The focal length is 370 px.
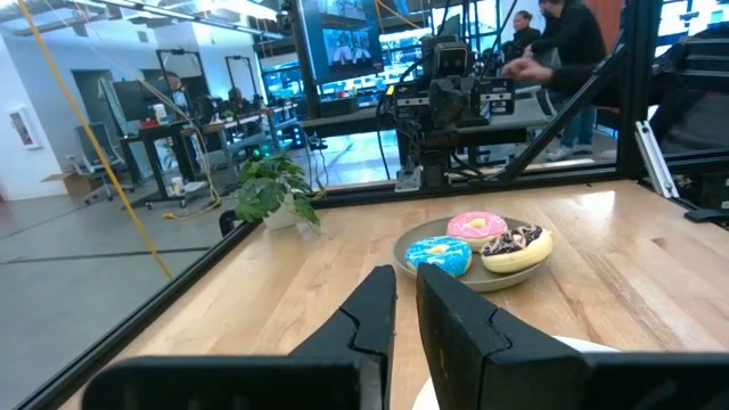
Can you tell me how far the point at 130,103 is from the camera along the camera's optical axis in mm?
3764

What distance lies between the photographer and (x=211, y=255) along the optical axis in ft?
1.982

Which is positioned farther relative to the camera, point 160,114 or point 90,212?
point 90,212

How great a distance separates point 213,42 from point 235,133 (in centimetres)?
115.6

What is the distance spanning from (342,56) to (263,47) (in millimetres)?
3357

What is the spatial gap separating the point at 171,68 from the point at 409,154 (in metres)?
3.935

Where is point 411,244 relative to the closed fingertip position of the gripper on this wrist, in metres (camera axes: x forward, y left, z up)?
(0.414, -0.052, -0.031)

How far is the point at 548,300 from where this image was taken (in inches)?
15.14

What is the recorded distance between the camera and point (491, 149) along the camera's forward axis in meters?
1.164

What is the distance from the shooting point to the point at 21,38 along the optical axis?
4000mm

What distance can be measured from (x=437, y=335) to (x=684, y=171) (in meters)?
0.828

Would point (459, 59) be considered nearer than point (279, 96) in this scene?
Yes

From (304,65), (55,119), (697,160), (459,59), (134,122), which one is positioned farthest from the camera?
(55,119)

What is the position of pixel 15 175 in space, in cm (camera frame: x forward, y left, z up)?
(433.0, 417.9, 38.8)

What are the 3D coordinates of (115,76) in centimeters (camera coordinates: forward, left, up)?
(392.8, 271.4, 142.0)

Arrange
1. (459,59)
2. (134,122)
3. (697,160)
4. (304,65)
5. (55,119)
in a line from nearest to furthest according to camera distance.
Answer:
(459,59), (697,160), (304,65), (134,122), (55,119)

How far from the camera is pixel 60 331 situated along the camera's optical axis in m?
2.016

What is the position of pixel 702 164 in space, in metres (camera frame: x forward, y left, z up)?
(0.666, -0.611, 0.081)

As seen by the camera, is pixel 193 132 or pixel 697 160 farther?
pixel 193 132

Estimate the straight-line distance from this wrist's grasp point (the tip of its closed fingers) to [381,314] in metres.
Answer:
0.038

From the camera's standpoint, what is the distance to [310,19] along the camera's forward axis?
117.5 cm

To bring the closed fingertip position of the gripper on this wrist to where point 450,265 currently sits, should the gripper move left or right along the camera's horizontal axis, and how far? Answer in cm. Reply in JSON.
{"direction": "right", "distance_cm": 8.8}

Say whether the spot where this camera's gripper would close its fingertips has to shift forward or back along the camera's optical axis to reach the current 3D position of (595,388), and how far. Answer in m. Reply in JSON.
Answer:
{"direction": "back", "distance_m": 0.073}

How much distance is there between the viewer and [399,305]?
414 mm

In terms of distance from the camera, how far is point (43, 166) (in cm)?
435.9

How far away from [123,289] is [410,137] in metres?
2.475

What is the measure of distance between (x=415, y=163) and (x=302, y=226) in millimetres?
274
